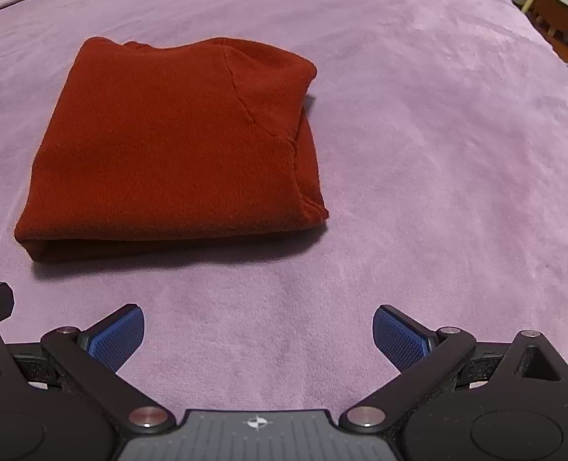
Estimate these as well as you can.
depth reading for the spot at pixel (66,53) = 42.5 centimeters
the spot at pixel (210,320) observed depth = 23.6 centimeters
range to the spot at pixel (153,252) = 26.0 centimeters
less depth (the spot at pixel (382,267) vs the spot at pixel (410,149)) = The spot at pixel (382,267)
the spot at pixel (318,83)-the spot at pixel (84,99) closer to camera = The spot at pixel (84,99)
